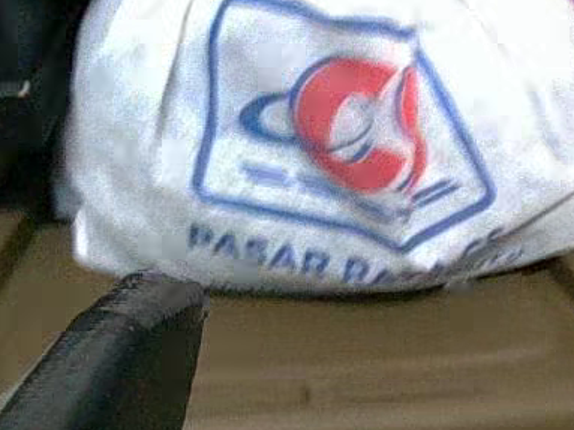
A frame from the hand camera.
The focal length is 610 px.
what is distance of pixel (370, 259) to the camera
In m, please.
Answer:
Approximately 0.297m.
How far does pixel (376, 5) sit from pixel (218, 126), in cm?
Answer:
About 9.1cm.
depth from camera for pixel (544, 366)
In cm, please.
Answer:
Maybe 26.3cm.
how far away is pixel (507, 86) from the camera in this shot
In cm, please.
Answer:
Roughly 31.1cm.
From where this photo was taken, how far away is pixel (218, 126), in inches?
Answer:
That's 11.6in.
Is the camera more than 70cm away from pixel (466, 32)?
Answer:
no
